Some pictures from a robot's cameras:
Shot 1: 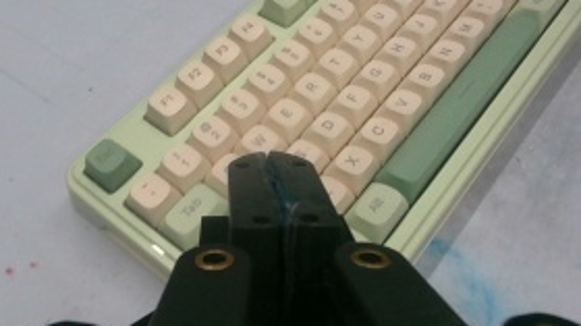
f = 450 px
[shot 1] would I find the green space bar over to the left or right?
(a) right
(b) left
a
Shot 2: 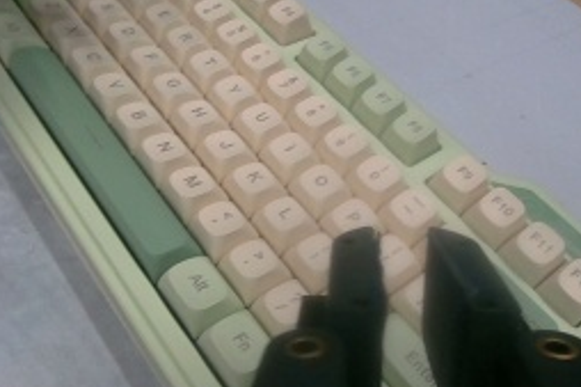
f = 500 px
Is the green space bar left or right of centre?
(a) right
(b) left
b
